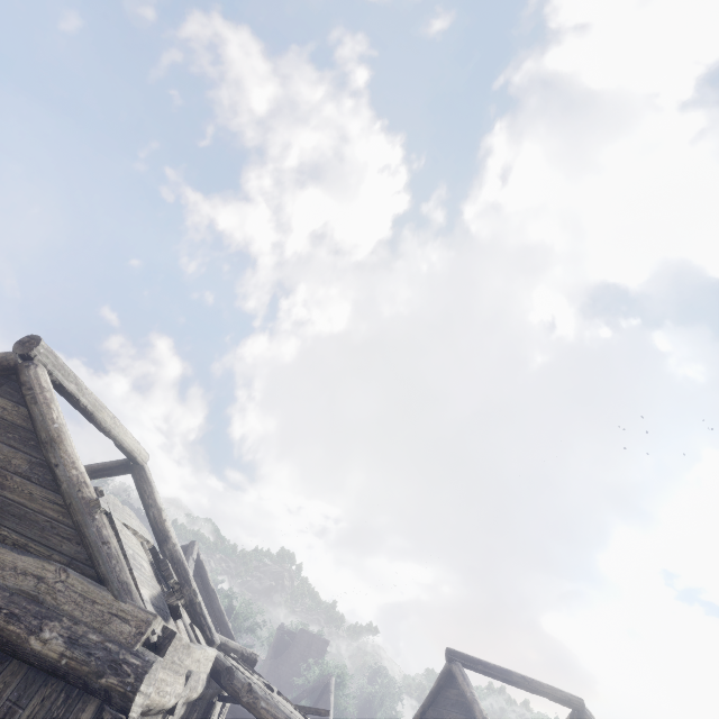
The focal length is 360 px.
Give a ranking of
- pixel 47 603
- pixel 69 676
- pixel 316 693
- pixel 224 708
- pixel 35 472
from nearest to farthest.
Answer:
pixel 69 676
pixel 47 603
pixel 35 472
pixel 224 708
pixel 316 693

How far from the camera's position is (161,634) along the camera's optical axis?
4852mm

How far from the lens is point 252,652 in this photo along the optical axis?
11.6 meters

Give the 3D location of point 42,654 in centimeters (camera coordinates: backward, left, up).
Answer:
(-410, 362, -336)

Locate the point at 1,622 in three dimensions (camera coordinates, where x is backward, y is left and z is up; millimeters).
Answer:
(-4184, 4164, -3066)

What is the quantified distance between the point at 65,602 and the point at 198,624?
4.67m

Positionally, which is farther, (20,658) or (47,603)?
(47,603)

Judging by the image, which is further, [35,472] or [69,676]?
[35,472]

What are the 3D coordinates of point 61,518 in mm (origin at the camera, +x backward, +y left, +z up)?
(-5172, 4291, -2287)

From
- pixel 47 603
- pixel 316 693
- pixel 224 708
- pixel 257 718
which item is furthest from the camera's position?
pixel 316 693

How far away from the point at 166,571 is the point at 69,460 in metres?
2.68

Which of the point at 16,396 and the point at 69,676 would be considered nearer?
the point at 69,676

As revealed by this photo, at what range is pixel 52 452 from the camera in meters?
5.58

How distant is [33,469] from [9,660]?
2.46 meters

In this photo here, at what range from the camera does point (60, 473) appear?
543 centimetres

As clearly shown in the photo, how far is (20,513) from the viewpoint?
5129 millimetres

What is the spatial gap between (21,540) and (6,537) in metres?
0.22

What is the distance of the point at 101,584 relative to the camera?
4.77m

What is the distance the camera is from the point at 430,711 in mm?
13414

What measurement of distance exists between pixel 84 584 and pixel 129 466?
6.10m

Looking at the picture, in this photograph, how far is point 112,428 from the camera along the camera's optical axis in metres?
8.70

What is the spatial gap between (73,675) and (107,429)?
5656 millimetres

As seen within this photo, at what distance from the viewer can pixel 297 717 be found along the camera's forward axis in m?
8.20
